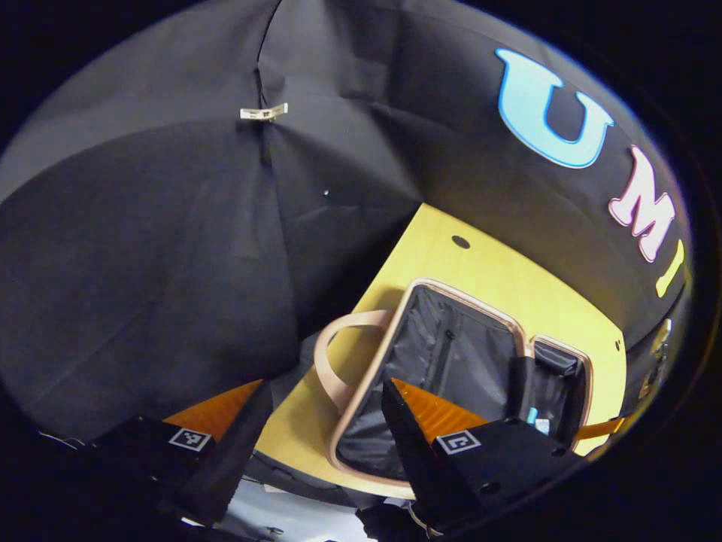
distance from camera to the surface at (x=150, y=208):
29 centimetres.
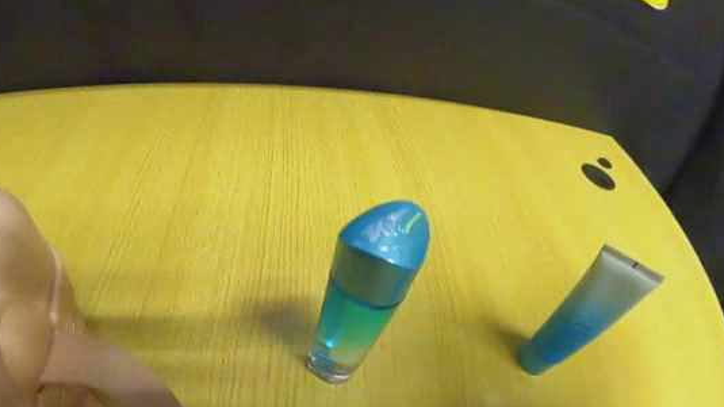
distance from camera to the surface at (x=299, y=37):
48 centimetres.
